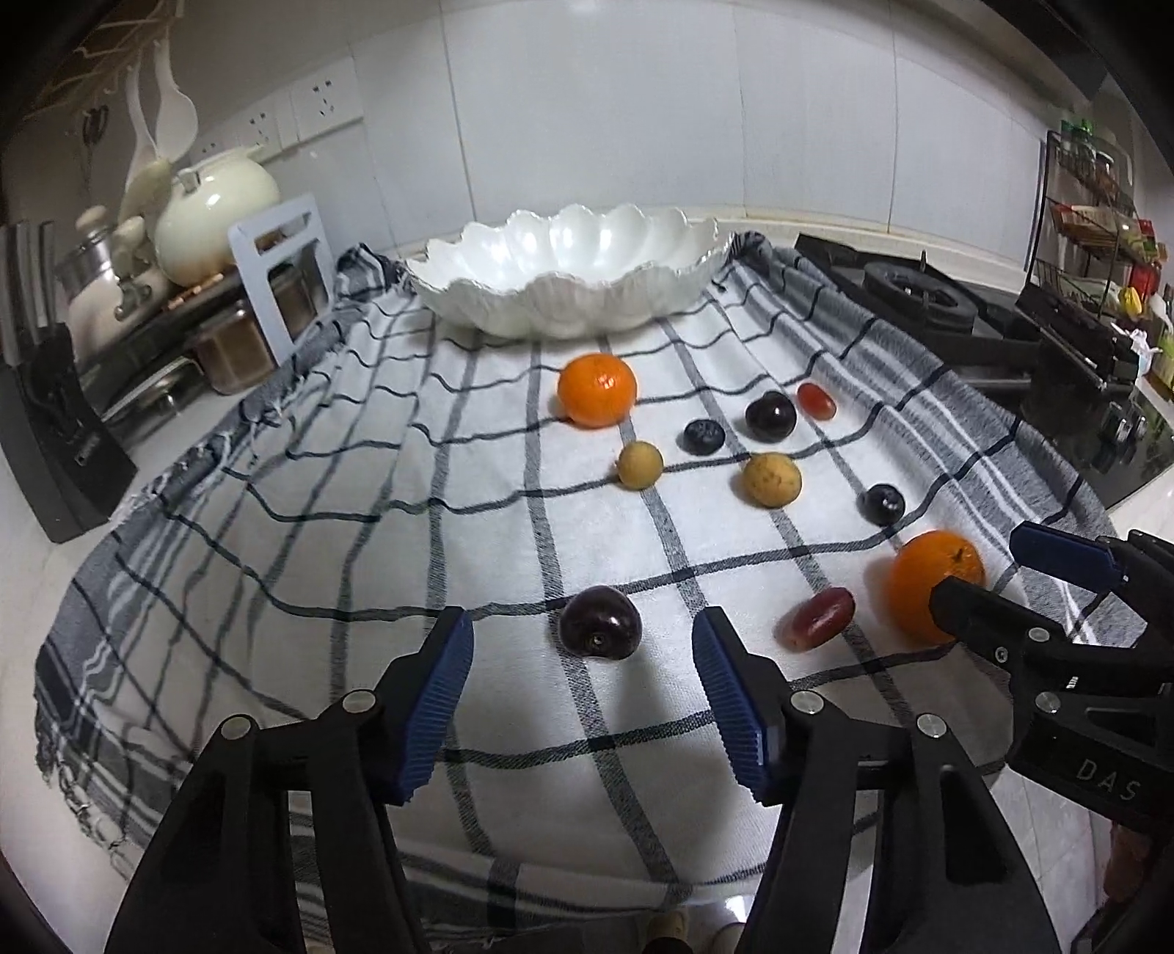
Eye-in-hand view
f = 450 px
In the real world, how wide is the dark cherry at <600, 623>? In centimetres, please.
2.9 cm
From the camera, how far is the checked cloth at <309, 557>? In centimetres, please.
20.6 cm
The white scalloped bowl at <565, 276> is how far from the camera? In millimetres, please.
249 mm
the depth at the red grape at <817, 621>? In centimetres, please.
14.5 cm
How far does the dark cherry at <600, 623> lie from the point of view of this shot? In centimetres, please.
15.0 cm
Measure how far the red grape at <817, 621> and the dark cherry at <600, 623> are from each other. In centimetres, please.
8.0 cm
